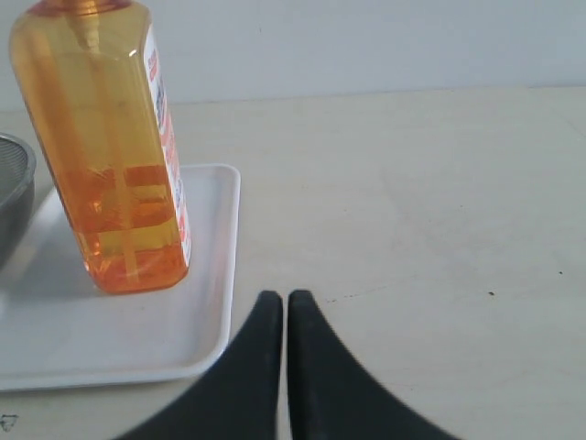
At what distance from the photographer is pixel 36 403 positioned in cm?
28.8

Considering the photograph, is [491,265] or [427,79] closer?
[491,265]

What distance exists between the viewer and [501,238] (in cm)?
39.7

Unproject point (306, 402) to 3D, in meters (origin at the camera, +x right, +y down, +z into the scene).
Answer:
(0.002, 0.031, 0.069)

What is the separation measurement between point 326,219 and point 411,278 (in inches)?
4.06

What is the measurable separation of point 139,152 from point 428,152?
35.0 centimetres

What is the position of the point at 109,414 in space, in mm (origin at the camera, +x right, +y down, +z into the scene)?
(-112, 132, 281)

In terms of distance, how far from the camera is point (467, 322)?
0.326 m

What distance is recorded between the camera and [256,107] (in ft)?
2.147

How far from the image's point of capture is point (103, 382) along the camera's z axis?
0.294m

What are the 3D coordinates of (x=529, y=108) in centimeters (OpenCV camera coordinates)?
(31.9, -12.4, 61.1)

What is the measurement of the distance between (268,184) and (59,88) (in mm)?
258

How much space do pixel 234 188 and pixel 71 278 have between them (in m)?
0.173

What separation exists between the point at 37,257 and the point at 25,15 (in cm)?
22.2

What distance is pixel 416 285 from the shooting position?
1.170ft

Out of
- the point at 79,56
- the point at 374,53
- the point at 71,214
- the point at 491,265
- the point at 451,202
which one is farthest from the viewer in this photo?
the point at 374,53

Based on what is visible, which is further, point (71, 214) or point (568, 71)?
point (568, 71)

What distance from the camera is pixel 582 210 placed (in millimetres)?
426

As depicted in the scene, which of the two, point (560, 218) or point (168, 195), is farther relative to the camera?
point (560, 218)

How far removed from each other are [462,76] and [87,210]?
56.1 centimetres

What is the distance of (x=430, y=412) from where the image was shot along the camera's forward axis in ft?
0.894

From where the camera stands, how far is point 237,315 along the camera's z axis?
1.115 feet

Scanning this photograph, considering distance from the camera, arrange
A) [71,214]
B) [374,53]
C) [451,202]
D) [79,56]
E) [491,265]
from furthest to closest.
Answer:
[374,53], [451,202], [491,265], [71,214], [79,56]
